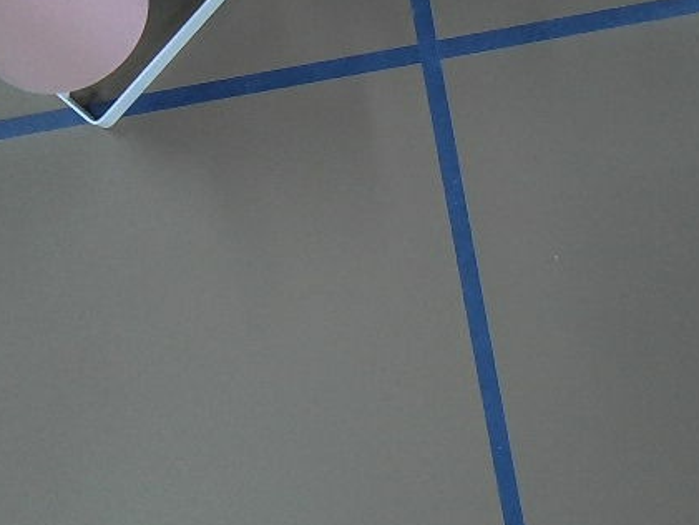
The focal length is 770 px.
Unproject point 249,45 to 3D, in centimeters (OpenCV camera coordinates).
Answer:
(-5.1, -11.2, 39.9)

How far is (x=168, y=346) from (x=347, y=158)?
0.438ft

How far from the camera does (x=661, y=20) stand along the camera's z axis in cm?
38.2

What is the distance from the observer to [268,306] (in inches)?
15.83

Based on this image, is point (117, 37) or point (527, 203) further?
point (527, 203)

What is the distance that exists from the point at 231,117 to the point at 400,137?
88 mm

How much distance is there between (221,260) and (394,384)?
0.359ft

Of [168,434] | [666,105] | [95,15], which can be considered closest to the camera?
[95,15]

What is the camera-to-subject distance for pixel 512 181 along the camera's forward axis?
0.390m

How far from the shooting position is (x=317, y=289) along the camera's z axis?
0.400 m

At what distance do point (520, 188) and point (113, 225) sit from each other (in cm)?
21.0

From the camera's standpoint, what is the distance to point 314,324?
400mm

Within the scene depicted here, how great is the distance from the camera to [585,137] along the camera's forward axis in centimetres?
38.7

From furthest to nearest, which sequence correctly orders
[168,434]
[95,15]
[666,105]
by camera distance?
[168,434]
[666,105]
[95,15]

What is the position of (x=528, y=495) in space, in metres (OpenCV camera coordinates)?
(0.092, 0.119, 0.394)

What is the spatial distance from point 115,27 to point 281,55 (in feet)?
0.316

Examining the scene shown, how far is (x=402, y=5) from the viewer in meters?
0.392

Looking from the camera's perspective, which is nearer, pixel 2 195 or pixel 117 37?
pixel 117 37

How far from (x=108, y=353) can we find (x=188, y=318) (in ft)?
0.147

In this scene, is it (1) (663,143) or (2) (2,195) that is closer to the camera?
(1) (663,143)

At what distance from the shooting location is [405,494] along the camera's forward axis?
0.399 metres

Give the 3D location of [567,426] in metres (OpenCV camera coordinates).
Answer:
(0.111, 0.084, 0.392)

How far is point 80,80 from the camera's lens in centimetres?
33.4
